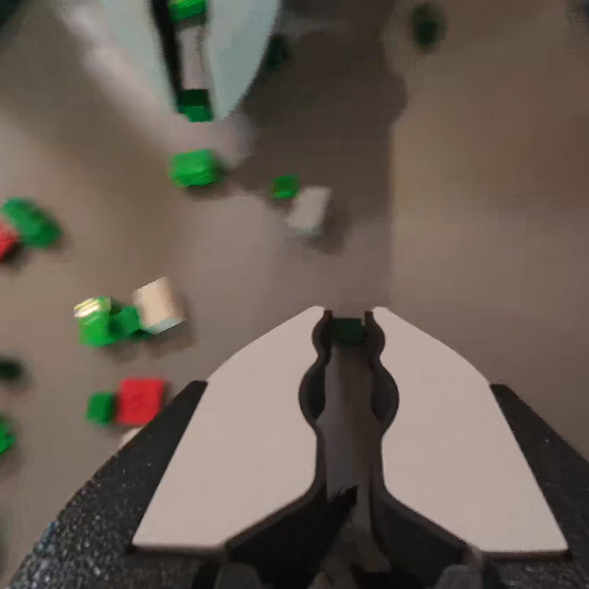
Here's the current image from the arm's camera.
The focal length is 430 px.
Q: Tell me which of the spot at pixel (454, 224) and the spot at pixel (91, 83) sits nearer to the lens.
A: The spot at pixel (454, 224).
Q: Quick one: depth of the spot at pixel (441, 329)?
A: 13.8cm.
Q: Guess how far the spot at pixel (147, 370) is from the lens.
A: 16.6cm.
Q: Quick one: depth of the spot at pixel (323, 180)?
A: 17.1cm.
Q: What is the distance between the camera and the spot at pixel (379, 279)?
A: 15.1cm.
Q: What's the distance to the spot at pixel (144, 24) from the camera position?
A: 15.8cm.
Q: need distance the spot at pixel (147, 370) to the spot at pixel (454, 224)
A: 12.4cm.
